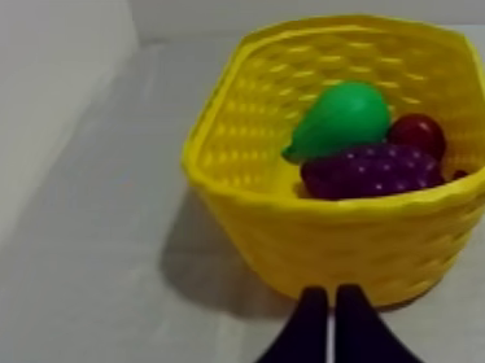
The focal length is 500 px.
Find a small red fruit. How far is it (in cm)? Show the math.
Pixel: (414, 131)
Edges: (393, 123), (446, 142)
Size in pixels = sqrt((446 - 393)**2 + (142 - 123)**2) = 56 px
Actual size ~ 4.4 cm
Distance from the camera = focal length * actual size / size in pixels = 500 * 4.4 / 56 = 39.3 cm
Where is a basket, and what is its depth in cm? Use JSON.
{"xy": [380, 243], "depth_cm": 25.5}
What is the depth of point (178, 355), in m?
0.300
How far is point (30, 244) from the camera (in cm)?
39.0
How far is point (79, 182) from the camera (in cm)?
44.8
